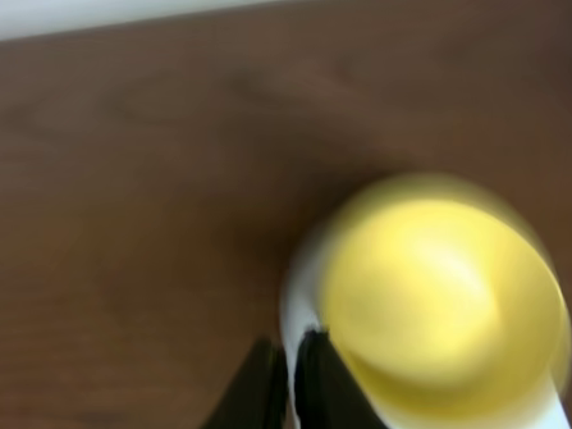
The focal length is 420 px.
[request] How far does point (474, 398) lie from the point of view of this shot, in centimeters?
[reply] 18.5 cm.
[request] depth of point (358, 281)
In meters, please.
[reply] Around 0.235 m.
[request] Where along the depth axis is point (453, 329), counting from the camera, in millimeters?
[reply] I'd estimate 225 mm.
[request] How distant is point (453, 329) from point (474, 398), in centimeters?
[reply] It's about 4.5 cm.
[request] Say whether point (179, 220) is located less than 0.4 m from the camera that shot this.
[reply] Yes
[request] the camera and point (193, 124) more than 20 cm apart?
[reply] Yes
